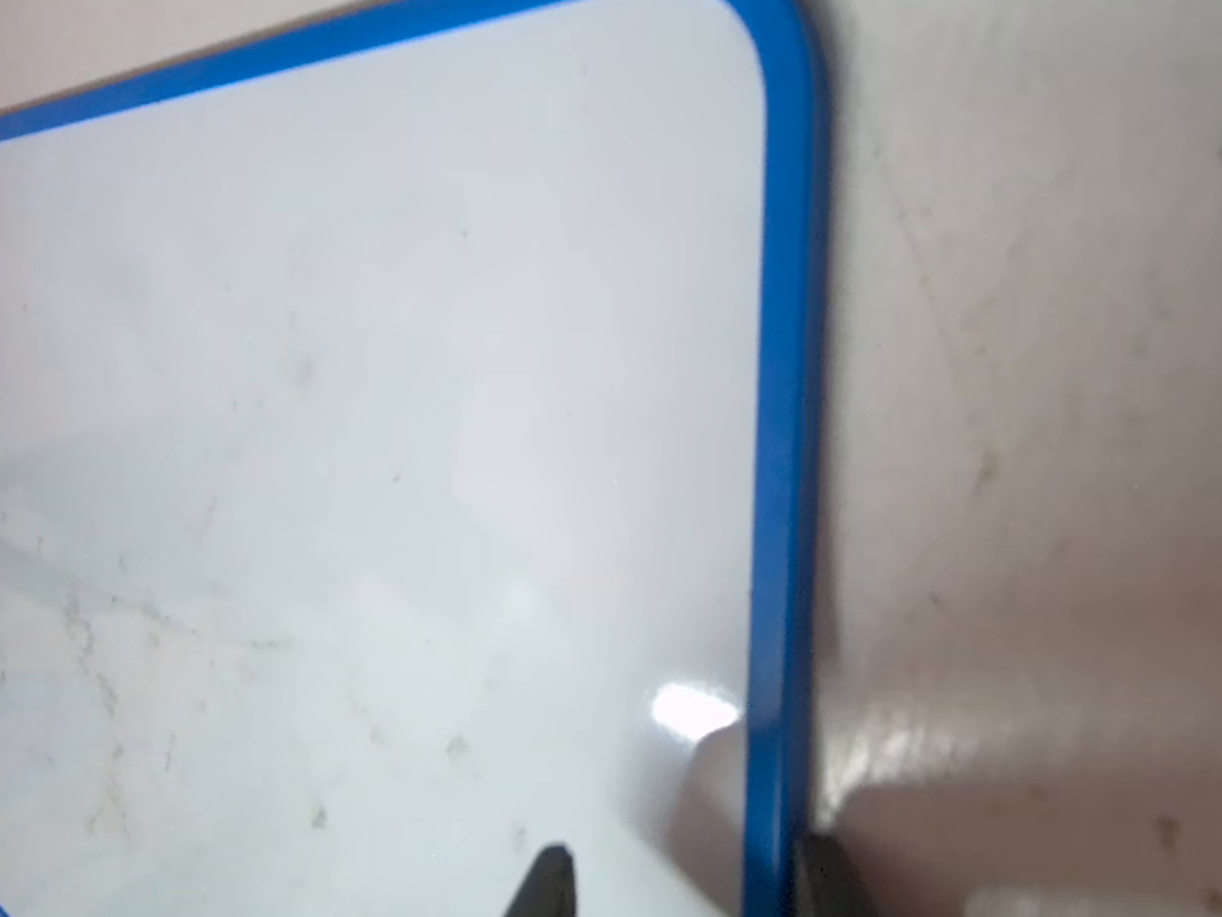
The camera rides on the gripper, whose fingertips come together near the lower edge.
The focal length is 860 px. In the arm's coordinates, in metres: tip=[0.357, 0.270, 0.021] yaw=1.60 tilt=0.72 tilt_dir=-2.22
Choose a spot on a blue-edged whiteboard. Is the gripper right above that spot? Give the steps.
Blue-edged whiteboard: at (366, 301)
Spot straight below the gripper: (748, 851)
Offset right in the image ≈ -0.070 m
Offset up in the image ≈ 0.064 m
Image right, in the arm's axes = (cos(yaw), sin(yaw)) = (cos(1.60), sin(1.60)) = (-0.029, 1.000)
Image up, in the arm's axes = (-sin(yaw), cos(yaw)) = (-1.000, -0.029)
Move = offset right × image right + offset up × image up = -0.070 × (-0.029, 1.000) + 0.064 × (-1.000, -0.029) = (-0.062, -0.072) m
Target = tip + move = (0.357, 0.270) + (-0.062, -0.072) = (0.295, 0.198) m
Length of the move = √((-0.062)² + (-0.072)²) = 0.095 m
Lined up (within 0.02 m)? 0.095 ≥ 0.02, so no
